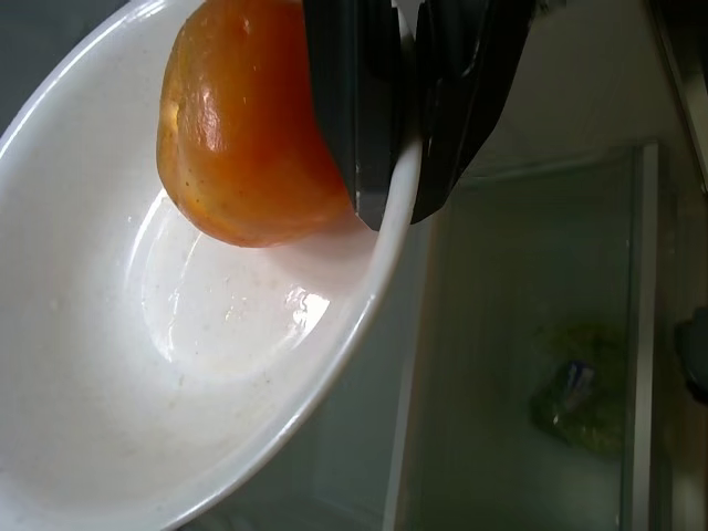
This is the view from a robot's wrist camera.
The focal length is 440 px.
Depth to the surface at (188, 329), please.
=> 0.157 m
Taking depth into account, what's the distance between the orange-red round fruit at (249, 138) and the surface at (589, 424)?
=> 0.597 m
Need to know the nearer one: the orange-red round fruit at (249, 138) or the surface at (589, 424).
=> the orange-red round fruit at (249, 138)
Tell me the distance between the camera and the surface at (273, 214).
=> 0.103 m
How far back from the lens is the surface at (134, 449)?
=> 0.131 m
